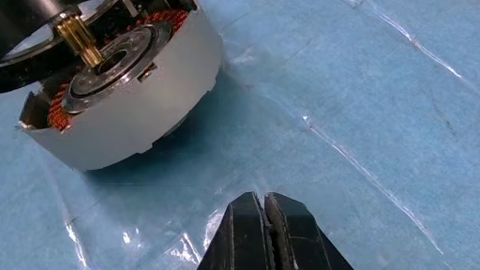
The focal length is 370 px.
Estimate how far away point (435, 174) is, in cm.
13.2
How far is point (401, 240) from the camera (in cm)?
12.4
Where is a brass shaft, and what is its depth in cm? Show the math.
Pixel: (71, 28)
Opposite edges: (65, 19), (97, 64)
Apparent span = sqrt((97 - 65)^2 + (64 - 19)^2) = 55 px
True span ≈ 2.0 cm
Depth = focal length * true span / apparent span = 370 * 2.0 / 55 = 13.5 cm
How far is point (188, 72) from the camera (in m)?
0.131
